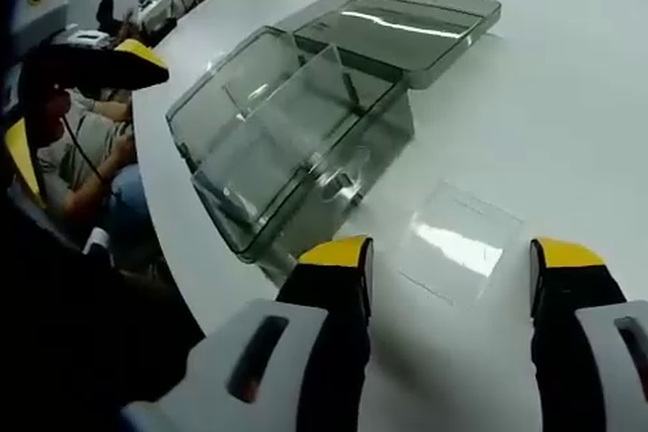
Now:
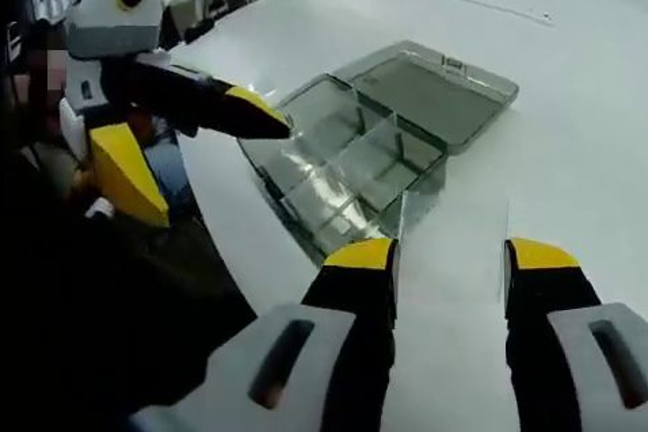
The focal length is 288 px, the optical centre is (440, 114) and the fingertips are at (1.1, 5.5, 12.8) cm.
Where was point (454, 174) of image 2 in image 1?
[423, 116]
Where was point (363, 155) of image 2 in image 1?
[303, 106]
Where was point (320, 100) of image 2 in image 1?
[260, 56]
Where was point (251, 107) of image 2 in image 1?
[136, 59]
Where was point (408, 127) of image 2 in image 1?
[361, 64]
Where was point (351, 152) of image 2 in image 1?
[279, 99]
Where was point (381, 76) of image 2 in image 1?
[333, 20]
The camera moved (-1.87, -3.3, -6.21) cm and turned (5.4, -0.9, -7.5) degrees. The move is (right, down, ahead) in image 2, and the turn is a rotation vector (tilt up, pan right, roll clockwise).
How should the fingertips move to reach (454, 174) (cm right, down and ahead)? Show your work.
In image 1: (423, 116)
Lens distortion: small
Without the rotation = (423, 116) rotated by (-5.4, 0.9, 7.5) degrees = (426, 141)
Disparity in y = 141 - 174 = -33 px
Pixels from centre = 141 - 114 = 27 px
Depth = (focal length * move down - pixels from centre * move ahead) / disparity = (288 * (-3.3) - 27 * (-6.21)) / (-33) = (-950.4 - (-167.67)) / (-33) = -782.73 / (-33) = 23.7 cm
Right of the camera = (x - centre x) * depth / focal length = (454 - 440) * 23.7 / 288 = 1.2 cm
Down from the camera = (y - centre y) * depth / focal length = (174 - 114) * 23.7 / 288 = 4.9 cm
Offset = (right, down, depth) - fingertips = (1.2, 4.9, 23.7) - (1.1, 5.5, 12.8) = (0.1, -0.6, 10.9) cm
If I closed now, would that point be between the fingertips? no
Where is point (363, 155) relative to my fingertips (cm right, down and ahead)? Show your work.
In image 1: (303, 106)
Lens distortion: too large to triangulate
Depth by eye ~ 21.7 cm
Right of the camera = (x - centre x) * depth / focal length = (363 - 440) * 21.7 / 288 = -5.8 cm
Down from the camera = (y - centre y) * depth / focal length = (155 - 114) * 21.7 / 288 = 3.1 cm
Offset = (right, down, depth) - fingertips = (-5.8, 3.1, 21.7) - (1.1, 5.5, 12.8) = (-6.9, -2.4, 8.9) cm
If I closed now, would that point be between the fingertips? no
